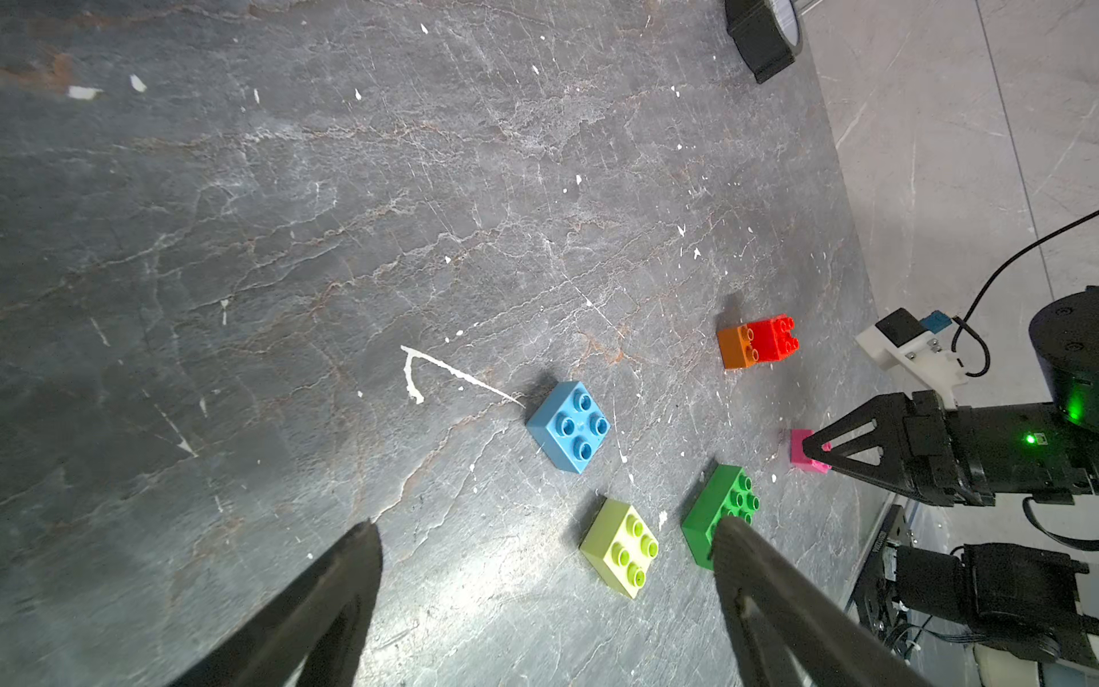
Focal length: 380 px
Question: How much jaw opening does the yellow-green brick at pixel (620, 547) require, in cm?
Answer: 3.7 cm

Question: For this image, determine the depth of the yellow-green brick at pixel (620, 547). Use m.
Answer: 0.200 m

